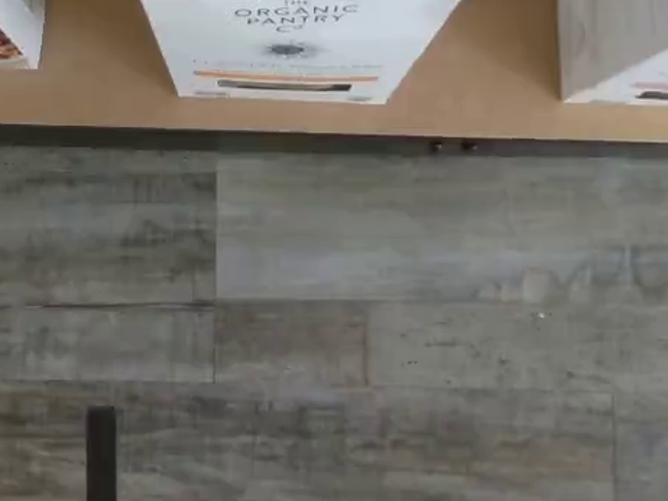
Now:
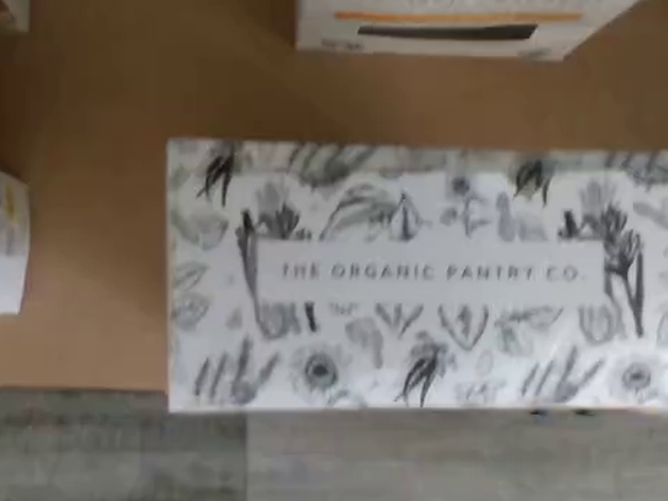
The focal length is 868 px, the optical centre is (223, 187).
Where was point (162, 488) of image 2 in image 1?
[150, 230]
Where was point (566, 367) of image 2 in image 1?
out of view
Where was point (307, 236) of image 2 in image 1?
out of view
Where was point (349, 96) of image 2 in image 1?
out of view
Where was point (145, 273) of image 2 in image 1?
[133, 38]
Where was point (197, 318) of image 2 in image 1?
out of view
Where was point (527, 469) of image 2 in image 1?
[433, 212]
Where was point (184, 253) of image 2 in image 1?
out of view
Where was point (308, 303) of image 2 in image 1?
out of view
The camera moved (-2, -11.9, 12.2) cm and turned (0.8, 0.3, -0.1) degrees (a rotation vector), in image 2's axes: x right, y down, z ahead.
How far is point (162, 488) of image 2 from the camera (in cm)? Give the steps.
Match in image 1: (150, 230)
Lens distortion: small
Without the rotation = (150, 230) rotated by (-0.8, -0.3, 0.1) degrees = (145, 242)
Disparity in y = 242 - 488 = -246 px
Pixels from centre = 242 - 187 = 55 px
Depth = (focal length * move down - pixels from centre * move ahead) / disparity = (868 * (-11.9) - 55 * 12.2) / (-246) = (-10329.2 - 671) / (-246) = -11000.2 / (-246) = 44.7 cm
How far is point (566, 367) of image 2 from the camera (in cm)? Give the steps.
Match in image 1: out of view, so can't triangulate
Depth ~ 19.7 cm
